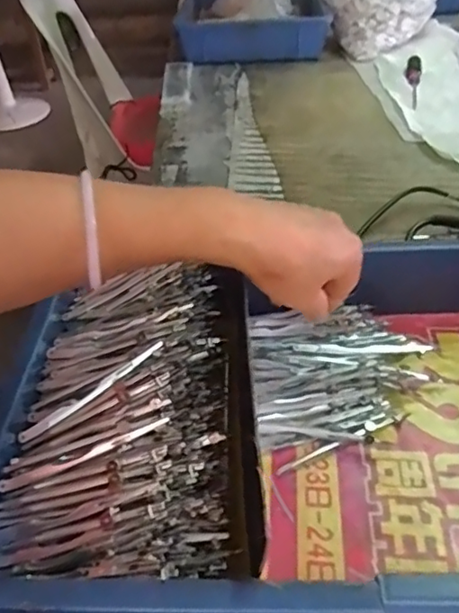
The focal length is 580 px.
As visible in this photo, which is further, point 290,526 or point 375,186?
point 375,186

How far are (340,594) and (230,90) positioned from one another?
86.7 centimetres

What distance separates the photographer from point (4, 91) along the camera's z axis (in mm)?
2460

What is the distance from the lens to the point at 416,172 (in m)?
0.718

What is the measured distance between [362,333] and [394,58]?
31.63 inches

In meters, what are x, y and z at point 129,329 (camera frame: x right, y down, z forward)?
(-0.070, 0.016, 0.404)

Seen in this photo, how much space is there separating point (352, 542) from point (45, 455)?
0.190m

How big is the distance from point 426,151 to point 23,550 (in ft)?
2.189

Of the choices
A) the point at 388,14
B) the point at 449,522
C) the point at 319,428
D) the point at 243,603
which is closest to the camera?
the point at 243,603

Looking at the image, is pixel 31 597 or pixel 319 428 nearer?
pixel 31 597

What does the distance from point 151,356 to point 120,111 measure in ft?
4.188

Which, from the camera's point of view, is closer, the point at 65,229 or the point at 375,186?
the point at 65,229

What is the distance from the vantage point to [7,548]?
31.2cm

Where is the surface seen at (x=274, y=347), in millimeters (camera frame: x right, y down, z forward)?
(35, 32, 459)

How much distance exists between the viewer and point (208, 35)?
1.067 metres

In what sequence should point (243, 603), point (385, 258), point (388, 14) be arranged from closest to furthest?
point (243, 603)
point (385, 258)
point (388, 14)

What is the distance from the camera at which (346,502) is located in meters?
0.378

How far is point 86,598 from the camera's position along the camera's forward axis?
0.888ft

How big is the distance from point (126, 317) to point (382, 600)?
0.806 feet

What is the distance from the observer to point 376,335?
0.457 m

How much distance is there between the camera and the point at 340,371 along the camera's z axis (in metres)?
0.425

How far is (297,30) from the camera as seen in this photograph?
1.040m

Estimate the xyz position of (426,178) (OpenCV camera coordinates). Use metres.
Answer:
(0.240, -0.156, 0.706)
